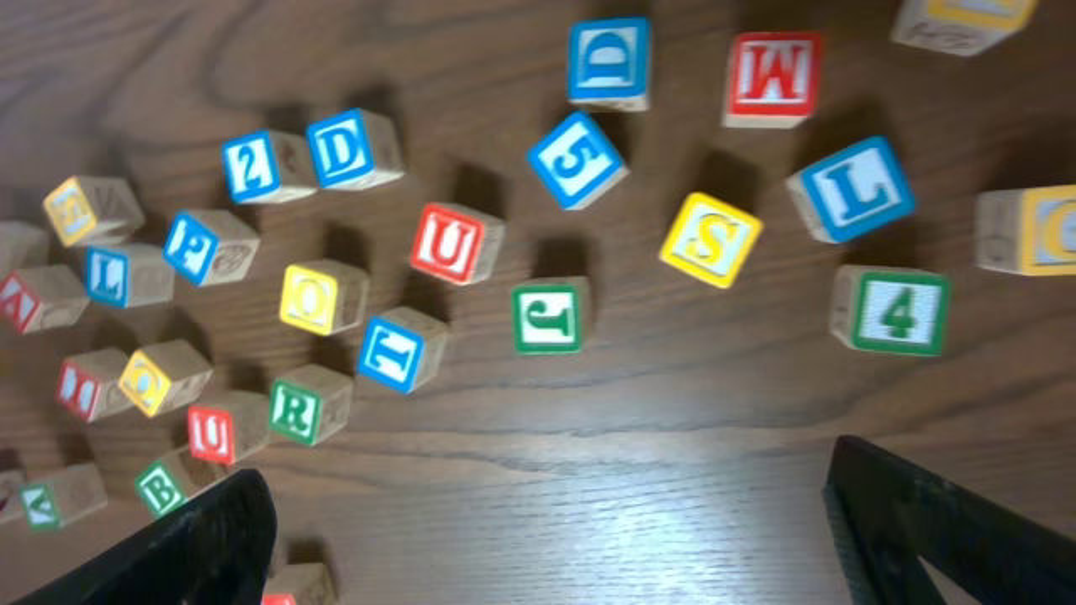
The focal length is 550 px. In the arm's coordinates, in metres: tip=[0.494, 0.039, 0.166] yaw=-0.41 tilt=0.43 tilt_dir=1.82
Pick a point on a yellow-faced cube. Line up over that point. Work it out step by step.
Yellow-faced cube: pixel (715, 232)
Spot straight below the gripper: (630, 340)
Error right in the picture ≈ 0.035 m
Error up in the picture ≈ 0.050 m
Picture right, in the arm's axes = (cos(yaw), sin(yaw)) = (cos(-0.41), sin(-0.41)) = (0.917, -0.399)
Picture up, in the arm's axes = (-sin(yaw), cos(yaw)) = (0.399, 0.917)
Move = error right × picture right + error up × picture up = 0.035 × (0.917, -0.399) + 0.050 × (0.399, 0.917) = (0.052, 0.032) m
New position = tip + move = (0.494, 0.039) + (0.052, 0.032) = (0.546, 0.071) m
Distance to move = √(0.052² + 0.032²) = 0.061 m
Lined up already (within 0.02 m)? 0.061 ≥ 0.02, so no
